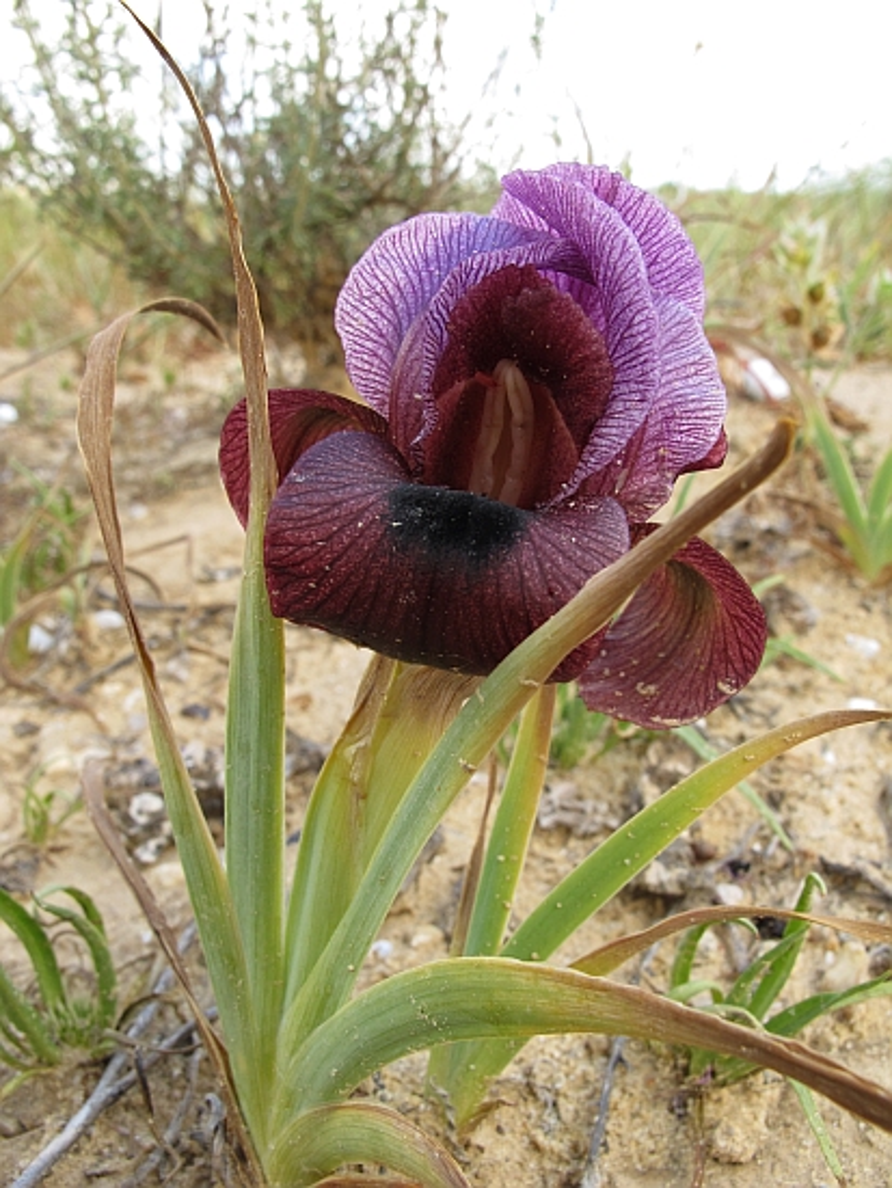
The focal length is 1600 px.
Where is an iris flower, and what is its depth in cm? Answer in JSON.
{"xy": [515, 450], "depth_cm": 26.7}
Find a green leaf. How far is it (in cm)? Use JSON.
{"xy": [489, 733], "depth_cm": 25.7}
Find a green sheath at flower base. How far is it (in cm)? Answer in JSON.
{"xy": [363, 795], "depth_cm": 29.1}
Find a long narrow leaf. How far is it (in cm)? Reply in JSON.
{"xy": [251, 666], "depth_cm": 28.4}
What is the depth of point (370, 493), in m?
0.254
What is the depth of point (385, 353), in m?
0.279
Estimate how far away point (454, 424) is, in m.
0.267
